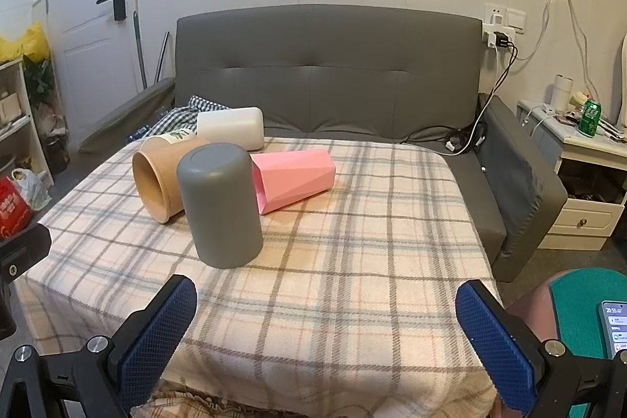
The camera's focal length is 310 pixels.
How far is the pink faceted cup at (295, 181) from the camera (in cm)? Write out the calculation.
Physical size ≈ 5.8 cm
Endpoints: (291, 151), (298, 201)
Apparent size = √((298 - 291)² + (201 - 151)²) = 50 px
Depth = focal length × physical size / apparent size = 310 × 5.8 / 50 = 36.0 cm
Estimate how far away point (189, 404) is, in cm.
30.8
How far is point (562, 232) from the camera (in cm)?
91.3
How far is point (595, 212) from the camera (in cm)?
83.3
